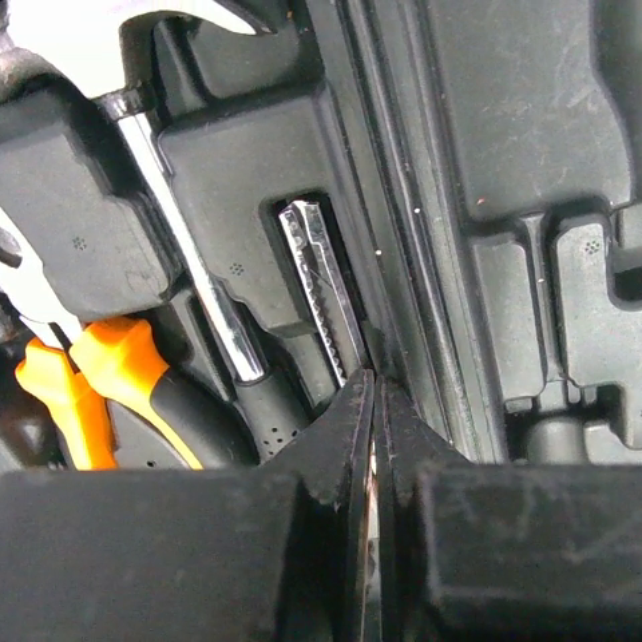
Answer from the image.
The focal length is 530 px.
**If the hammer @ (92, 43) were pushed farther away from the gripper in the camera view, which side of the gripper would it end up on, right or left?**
left

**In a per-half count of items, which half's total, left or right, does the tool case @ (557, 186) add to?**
right

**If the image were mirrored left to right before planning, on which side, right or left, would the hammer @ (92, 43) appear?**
right

